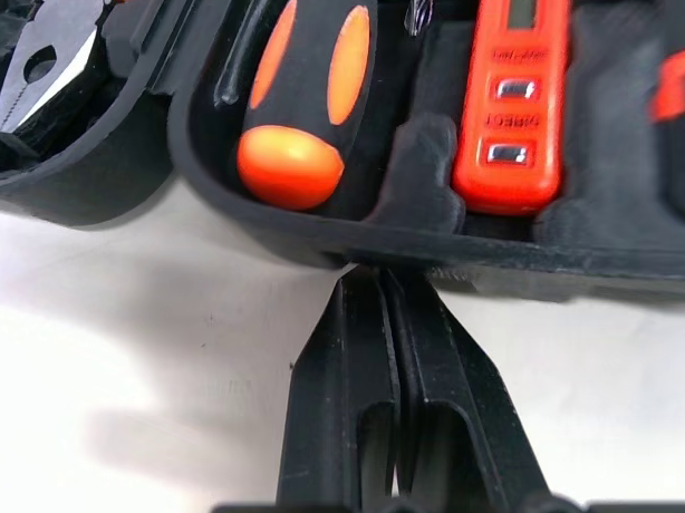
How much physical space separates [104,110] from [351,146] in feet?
0.202

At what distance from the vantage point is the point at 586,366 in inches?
3.67

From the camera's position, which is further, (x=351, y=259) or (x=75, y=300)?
(x=75, y=300)

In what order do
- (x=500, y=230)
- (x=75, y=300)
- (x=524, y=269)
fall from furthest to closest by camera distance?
(x=75, y=300) → (x=500, y=230) → (x=524, y=269)

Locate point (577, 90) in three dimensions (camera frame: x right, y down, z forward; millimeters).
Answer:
(48, -34, 89)

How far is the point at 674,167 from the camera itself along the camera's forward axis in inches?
3.03

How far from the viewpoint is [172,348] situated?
0.109m

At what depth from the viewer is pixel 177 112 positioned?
0.305ft

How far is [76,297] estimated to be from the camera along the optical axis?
0.117m

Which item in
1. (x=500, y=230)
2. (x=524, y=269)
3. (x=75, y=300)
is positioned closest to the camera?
(x=524, y=269)

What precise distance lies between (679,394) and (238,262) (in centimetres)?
10.2

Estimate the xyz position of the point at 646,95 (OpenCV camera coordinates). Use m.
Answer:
(0.059, -0.031, 0.084)

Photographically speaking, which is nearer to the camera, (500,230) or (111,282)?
(500,230)

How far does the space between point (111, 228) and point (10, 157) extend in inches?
1.12

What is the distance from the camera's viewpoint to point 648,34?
0.289 ft

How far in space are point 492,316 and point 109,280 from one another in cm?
9.8

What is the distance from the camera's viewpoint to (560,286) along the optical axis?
2.89 inches

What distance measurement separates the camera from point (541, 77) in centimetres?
8.9

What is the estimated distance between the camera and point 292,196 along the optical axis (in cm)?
8.9

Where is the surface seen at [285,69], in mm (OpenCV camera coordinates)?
(-12, -39, 92)

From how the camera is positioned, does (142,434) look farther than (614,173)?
Yes

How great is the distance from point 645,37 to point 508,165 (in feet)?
0.133

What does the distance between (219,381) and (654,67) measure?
115 millimetres
